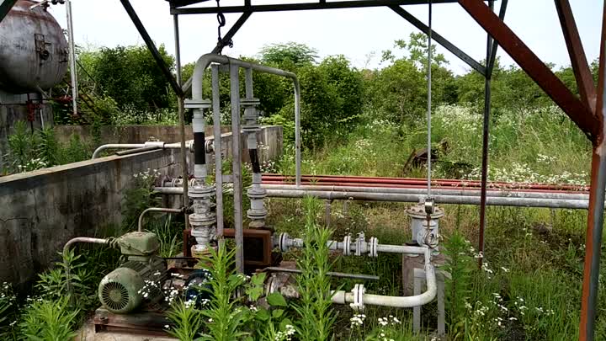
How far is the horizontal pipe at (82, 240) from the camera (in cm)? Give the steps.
Edges: (62, 250), (108, 240)
Actual size ≈ 38.6 cm
Size in pixels = √((108 - 62)² + (250 - 240)²) = 47 px
Focal length ≈ 470 px
Depth = focal length · actual size / size in pixels = 470 · 38.6 / 47 = 386.0 cm
